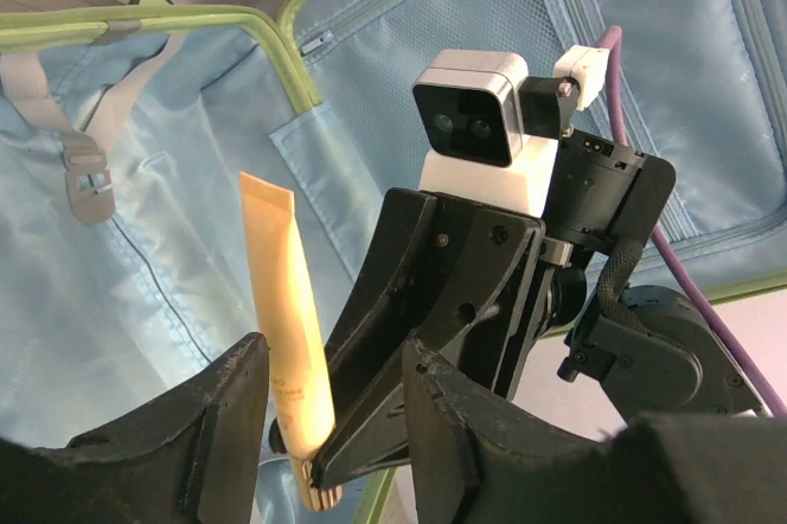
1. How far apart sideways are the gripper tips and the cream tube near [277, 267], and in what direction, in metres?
Left 0.016 metres.
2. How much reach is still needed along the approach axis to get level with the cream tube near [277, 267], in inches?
Roughly 0.6 inches.
